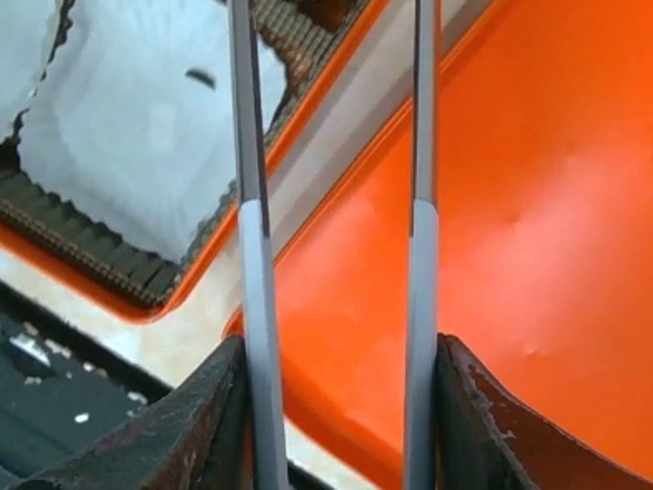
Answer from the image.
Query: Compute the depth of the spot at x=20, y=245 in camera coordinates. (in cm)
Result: about 23.6 centimeters
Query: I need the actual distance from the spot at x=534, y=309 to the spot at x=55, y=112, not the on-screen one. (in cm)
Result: about 19.8 centimeters
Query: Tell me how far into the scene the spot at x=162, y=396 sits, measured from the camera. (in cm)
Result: about 30.9 centimeters
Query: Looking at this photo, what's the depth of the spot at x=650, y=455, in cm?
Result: about 29.9 centimeters
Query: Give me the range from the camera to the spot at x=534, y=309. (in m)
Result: about 0.285 meters
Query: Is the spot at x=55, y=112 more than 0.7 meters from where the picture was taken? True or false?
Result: false
